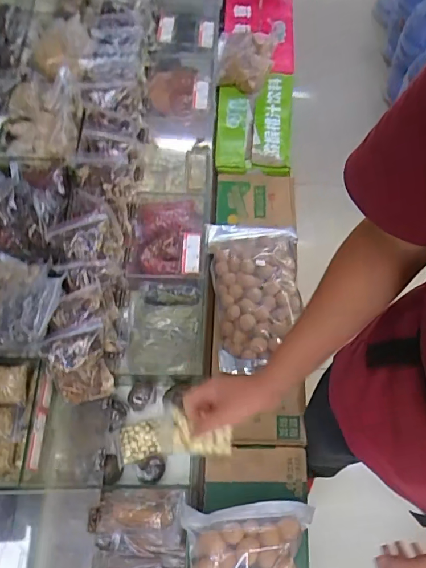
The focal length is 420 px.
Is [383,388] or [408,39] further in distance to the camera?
[408,39]

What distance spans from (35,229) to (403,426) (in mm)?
713

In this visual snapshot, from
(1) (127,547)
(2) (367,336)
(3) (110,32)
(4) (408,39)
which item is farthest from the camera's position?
(4) (408,39)

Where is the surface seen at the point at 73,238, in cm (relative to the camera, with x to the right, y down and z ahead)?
(-24.8, -7.7, 81.2)

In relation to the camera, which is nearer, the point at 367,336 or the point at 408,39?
the point at 367,336

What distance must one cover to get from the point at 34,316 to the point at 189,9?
1035 mm

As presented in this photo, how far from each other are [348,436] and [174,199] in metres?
0.632

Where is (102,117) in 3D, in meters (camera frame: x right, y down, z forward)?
(-0.215, -0.327, 0.922)

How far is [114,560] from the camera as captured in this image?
69.3 centimetres

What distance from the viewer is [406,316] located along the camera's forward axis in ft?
1.541

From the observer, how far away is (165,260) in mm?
940

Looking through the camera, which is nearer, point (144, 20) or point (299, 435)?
point (299, 435)

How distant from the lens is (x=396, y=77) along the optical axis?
1780mm

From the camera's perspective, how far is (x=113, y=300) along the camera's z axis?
0.841m

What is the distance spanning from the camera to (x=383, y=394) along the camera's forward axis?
1.567ft

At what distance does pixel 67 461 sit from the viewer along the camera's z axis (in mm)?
801

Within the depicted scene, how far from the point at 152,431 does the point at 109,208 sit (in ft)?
1.453

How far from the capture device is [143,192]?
3.224 feet

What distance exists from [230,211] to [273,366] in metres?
0.559

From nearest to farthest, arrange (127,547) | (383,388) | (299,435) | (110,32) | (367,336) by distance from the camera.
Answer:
(383,388), (367,336), (127,547), (299,435), (110,32)

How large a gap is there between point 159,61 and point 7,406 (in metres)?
0.902

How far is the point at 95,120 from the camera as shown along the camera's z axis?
3.055 feet

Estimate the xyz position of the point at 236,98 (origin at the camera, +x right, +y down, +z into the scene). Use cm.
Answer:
(6.7, -46.5, 114.2)
